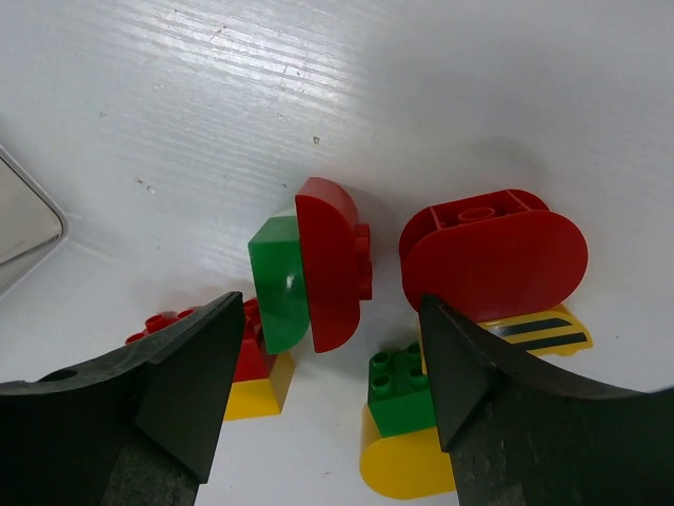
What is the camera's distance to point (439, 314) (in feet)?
0.396

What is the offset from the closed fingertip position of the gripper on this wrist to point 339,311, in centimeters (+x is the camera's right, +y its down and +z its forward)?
(0.3, 0.4, 0.5)

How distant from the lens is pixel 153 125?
0.543ft

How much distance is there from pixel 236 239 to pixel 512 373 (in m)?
0.133

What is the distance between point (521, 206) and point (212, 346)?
0.362ft

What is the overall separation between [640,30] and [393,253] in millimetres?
118

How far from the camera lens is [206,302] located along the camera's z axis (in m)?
0.193

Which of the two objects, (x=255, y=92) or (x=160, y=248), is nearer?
(x=255, y=92)

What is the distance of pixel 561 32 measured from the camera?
0.143 meters

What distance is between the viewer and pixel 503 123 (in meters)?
0.155

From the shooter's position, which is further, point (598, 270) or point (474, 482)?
point (598, 270)

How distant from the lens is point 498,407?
7.3 cm

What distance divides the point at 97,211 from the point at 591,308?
221 mm

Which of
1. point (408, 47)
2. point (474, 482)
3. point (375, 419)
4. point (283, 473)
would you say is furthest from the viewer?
point (283, 473)

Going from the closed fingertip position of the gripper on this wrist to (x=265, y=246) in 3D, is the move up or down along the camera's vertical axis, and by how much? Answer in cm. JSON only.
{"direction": "up", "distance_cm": 2.0}

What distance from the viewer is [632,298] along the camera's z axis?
17.6cm

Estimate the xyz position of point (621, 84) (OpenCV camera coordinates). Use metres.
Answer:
(0.099, -0.059, 0.147)

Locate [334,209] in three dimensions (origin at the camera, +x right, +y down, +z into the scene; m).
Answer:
(-0.004, -0.014, 0.140)

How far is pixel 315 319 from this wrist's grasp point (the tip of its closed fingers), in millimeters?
11

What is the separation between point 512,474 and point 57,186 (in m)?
0.200

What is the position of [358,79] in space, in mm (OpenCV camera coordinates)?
(5, -63, 153)

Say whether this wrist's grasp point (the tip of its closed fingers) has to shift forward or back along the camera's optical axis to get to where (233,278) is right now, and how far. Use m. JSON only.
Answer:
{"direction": "forward", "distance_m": 0.038}

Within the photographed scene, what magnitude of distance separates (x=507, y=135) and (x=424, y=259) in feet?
0.194

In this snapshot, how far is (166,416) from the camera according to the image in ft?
0.285

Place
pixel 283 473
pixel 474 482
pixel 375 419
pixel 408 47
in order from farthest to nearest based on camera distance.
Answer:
pixel 283 473, pixel 375 419, pixel 408 47, pixel 474 482

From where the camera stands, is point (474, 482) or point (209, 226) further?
point (209, 226)

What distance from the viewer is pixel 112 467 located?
0.225 ft
